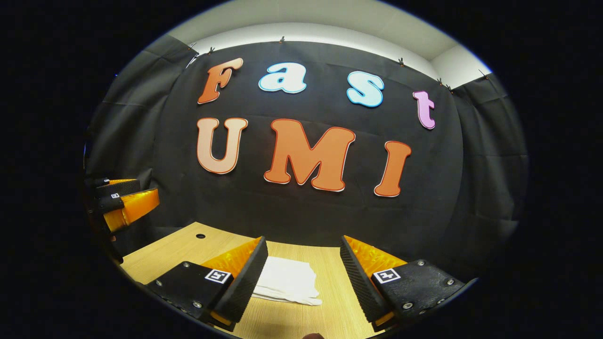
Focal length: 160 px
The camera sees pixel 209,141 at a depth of 64.8 centimetres.
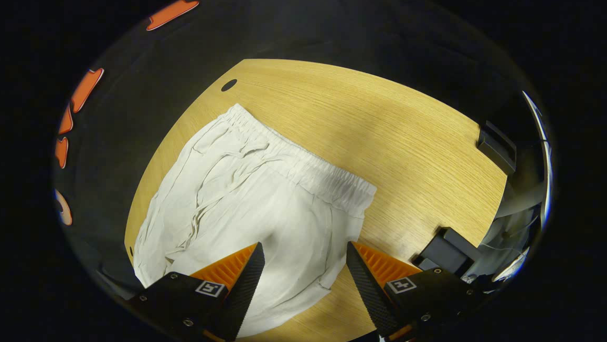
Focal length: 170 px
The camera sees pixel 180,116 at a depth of 43.6 centimetres.
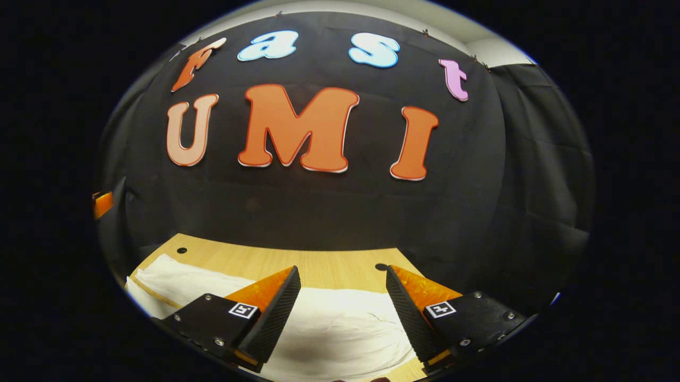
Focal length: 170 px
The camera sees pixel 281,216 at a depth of 56.0 centimetres.
